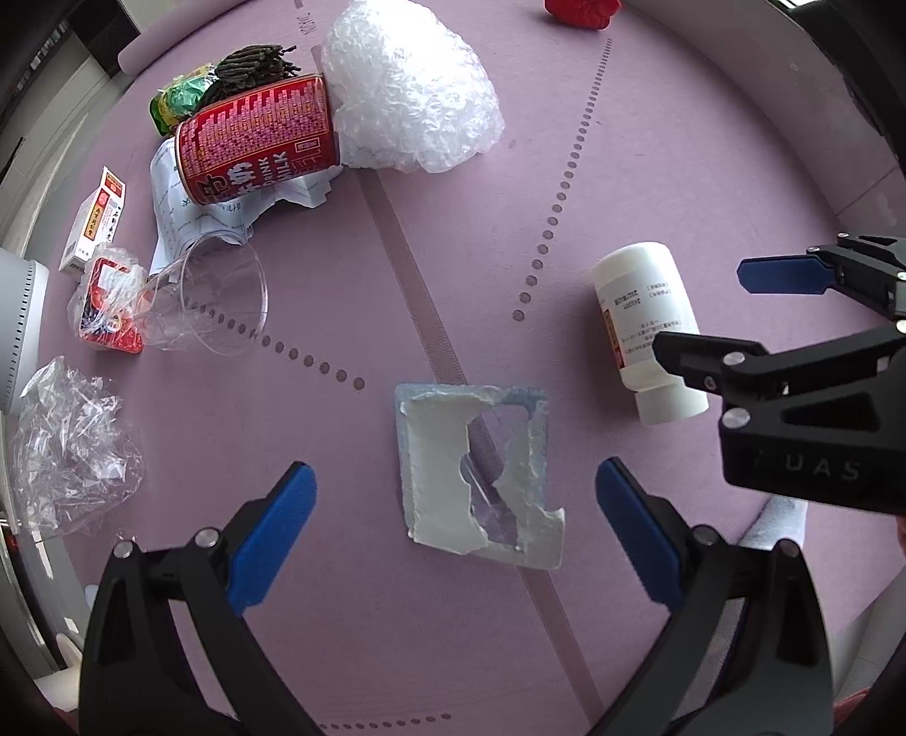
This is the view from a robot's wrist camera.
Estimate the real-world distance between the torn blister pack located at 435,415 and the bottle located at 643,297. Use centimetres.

10.6 cm

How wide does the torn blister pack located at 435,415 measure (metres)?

0.066 m

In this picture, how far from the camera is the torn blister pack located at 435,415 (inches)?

6.2 in

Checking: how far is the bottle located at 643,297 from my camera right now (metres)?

0.129 m

